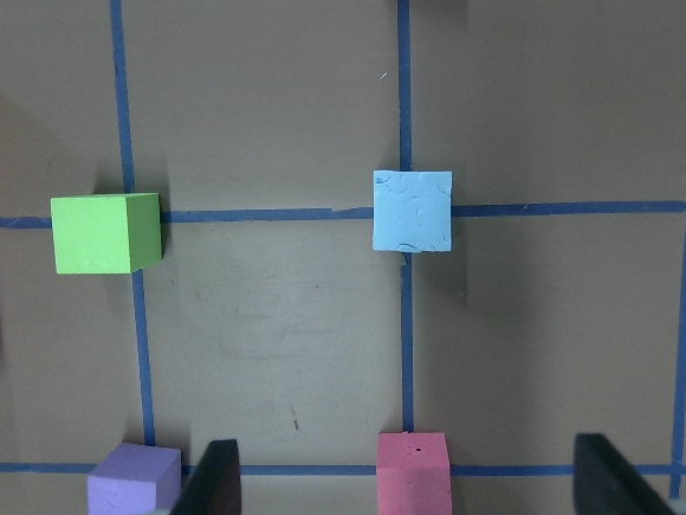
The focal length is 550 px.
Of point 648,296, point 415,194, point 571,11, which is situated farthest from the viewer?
point 648,296

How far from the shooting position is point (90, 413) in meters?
0.518

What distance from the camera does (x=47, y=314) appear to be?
506 millimetres

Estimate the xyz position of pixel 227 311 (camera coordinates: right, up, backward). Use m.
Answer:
(-0.102, -0.048, -0.492)

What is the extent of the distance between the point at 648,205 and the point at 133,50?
1.477 ft

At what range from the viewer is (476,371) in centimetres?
48.2

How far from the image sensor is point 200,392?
506mm

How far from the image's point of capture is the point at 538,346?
474mm

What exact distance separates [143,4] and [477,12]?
274 mm

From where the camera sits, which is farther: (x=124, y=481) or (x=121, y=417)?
(x=121, y=417)

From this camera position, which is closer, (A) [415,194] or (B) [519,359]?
(A) [415,194]

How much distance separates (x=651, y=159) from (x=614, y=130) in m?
0.039

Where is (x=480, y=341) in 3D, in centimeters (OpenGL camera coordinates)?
(12.1, -7.4, -47.7)

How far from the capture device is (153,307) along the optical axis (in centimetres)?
49.7

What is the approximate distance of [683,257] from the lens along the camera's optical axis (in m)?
0.452

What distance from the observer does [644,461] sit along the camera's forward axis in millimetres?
482

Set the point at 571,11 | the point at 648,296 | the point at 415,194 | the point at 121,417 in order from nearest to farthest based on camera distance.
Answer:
the point at 415,194 → the point at 571,11 → the point at 648,296 → the point at 121,417

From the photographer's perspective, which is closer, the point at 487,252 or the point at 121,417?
the point at 487,252

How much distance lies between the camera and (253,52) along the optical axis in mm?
456

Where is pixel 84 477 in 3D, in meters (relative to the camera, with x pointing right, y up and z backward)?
(-0.244, -0.208, -0.528)

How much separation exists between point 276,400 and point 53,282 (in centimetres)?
22.6

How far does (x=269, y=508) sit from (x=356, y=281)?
0.232 meters

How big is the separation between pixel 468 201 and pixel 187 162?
0.796 ft
